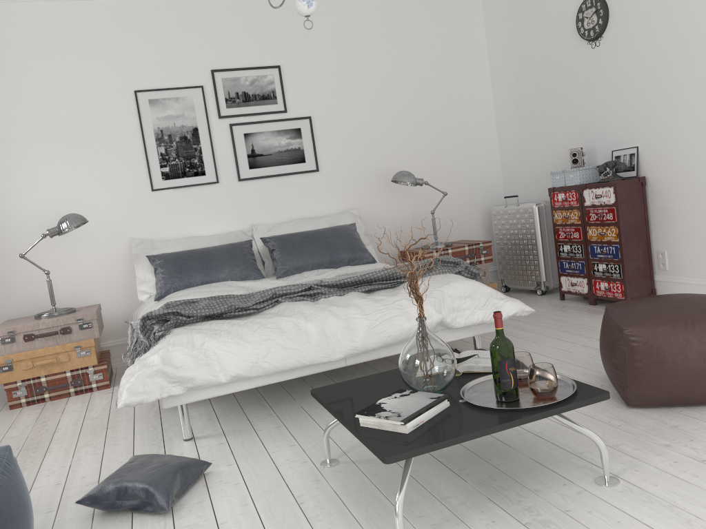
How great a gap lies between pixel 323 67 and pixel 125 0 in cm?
168

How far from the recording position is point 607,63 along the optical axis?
4.54m

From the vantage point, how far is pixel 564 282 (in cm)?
500

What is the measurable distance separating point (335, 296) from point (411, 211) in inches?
96.0

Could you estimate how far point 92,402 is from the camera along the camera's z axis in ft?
13.1

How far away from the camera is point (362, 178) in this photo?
5589 millimetres

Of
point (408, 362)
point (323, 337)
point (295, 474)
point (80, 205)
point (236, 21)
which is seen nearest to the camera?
point (408, 362)

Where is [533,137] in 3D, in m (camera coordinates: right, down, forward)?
(1.62, -1.15, 5.51)

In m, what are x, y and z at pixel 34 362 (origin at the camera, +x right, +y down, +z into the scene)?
(-2.15, 0.66, 4.12)

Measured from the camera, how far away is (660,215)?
4319 millimetres

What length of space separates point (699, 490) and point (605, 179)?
2.94 m

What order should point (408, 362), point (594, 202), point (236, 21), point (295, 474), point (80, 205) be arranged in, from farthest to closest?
point (236, 21), point (80, 205), point (594, 202), point (295, 474), point (408, 362)

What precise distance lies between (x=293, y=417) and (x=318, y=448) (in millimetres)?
474

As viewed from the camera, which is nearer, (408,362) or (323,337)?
(408,362)

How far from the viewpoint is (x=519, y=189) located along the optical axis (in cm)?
583

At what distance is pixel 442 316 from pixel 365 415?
4.38ft

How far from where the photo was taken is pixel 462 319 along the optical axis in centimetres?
329

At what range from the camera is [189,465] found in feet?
8.19

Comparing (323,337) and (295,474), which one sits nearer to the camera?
(295,474)

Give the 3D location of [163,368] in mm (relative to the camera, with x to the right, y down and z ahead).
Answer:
(-875, 478, 2817)

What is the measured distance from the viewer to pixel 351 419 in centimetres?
210

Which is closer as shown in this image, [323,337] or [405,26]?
[323,337]

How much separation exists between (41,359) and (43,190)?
1385 mm
